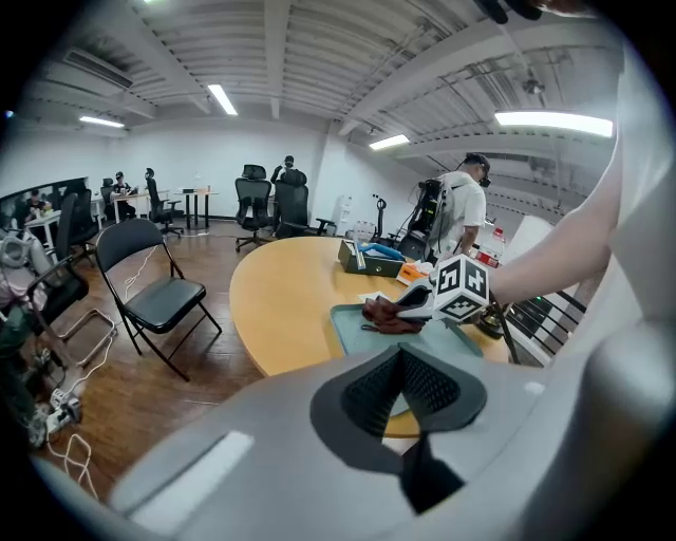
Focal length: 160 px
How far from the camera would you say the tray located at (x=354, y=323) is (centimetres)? around 33.4 cm
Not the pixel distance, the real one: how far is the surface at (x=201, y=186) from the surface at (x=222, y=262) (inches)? around 107.0 in
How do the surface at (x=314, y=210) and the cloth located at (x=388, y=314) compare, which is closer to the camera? the cloth located at (x=388, y=314)
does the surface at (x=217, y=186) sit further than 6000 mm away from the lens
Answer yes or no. no
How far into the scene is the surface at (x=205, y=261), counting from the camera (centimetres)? around 173.0 cm
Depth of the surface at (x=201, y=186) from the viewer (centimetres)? around 278.7 cm
